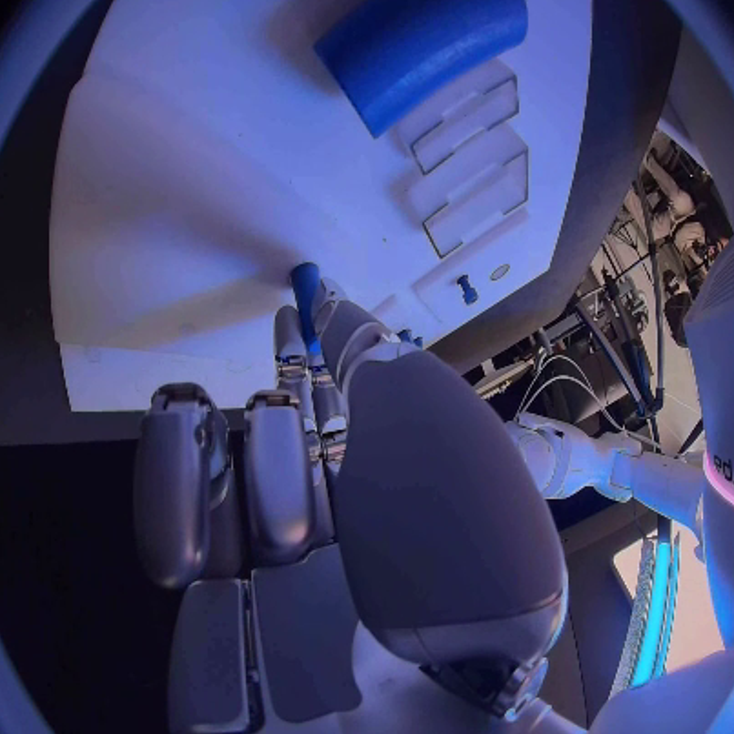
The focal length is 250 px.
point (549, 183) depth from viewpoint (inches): 5.6
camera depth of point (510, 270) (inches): 9.5
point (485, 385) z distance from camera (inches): 60.5
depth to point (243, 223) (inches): 4.1
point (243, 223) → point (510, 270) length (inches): 10.3
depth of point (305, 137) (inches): 3.4
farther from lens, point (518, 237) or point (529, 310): point (529, 310)
